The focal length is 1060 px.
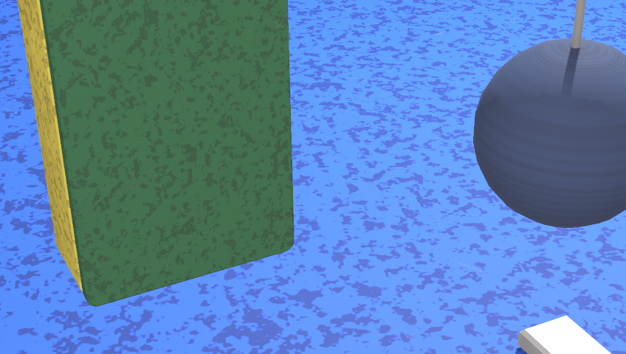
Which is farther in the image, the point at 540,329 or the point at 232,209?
the point at 540,329

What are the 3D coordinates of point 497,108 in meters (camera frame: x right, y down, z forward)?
(0.063, -0.023, 0.358)

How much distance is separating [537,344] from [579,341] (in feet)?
0.069

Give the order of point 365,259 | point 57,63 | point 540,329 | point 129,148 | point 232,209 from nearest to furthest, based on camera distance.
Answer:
point 57,63
point 129,148
point 232,209
point 540,329
point 365,259

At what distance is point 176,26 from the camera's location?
0.286 meters

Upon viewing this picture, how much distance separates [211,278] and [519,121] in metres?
0.287

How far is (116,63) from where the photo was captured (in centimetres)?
28.3

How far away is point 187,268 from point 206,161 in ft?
0.118

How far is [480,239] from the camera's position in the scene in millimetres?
630

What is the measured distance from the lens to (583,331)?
0.532m

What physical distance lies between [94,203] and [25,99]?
1.758 ft

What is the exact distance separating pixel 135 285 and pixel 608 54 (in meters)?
0.173

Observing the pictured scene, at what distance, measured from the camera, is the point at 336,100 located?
0.800 metres

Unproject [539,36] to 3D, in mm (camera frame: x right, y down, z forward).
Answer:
(195, -121, 910)

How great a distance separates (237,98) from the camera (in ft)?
1.002

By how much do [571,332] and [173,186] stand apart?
11.43 inches

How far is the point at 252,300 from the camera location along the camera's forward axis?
578 mm

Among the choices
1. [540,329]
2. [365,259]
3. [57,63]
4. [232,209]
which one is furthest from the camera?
[365,259]

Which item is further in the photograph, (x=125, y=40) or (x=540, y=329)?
(x=540, y=329)

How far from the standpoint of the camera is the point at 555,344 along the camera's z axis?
0.524 m

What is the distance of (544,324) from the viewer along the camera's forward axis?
1.763ft

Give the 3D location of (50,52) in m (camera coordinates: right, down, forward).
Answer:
(-0.068, -0.032, 0.274)
